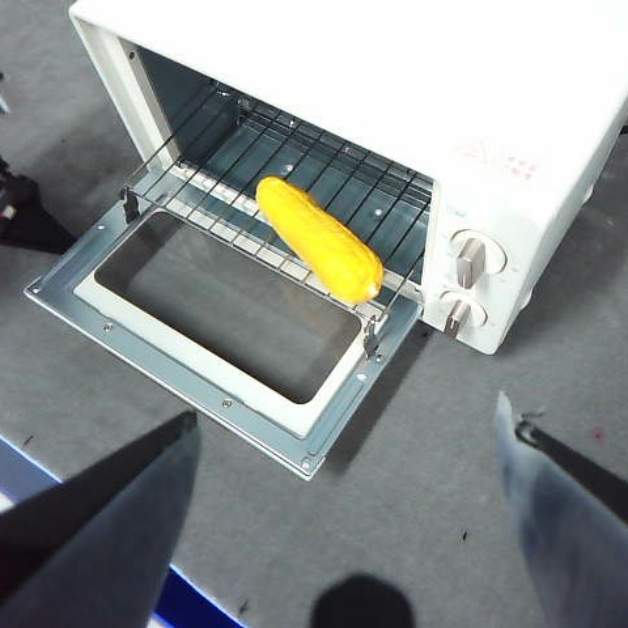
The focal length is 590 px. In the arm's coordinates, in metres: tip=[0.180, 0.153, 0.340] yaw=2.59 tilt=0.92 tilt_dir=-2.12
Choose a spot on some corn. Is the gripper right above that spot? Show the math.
Corn: at (318, 238)
Where the gripper would land: (348, 594)
Offset right in the picture ≈ -0.025 m
Offset up in the picture ≈ 0.220 m
Picture right, in the arm's axes = (cos(yaw), sin(yaw)) = (cos(2.59), sin(2.59)) = (-0.852, 0.524)
Picture up, in the arm's axes = (-sin(yaw), cos(yaw)) = (-0.524, -0.852)
Move = offset right · picture right + offset up · picture up = -0.025 · (-0.852, 0.524) + 0.220 · (-0.524, -0.852) = (-0.094, -0.201) m
Target = tip + move = (0.180, 0.153) + (-0.094, -0.201) = (0.086, -0.048) m
Distance to move = √((-0.094)² + (-0.201)²) = 0.222 m
Lined up (within 0.02 m)? 0.222 ≥ 0.02, so no
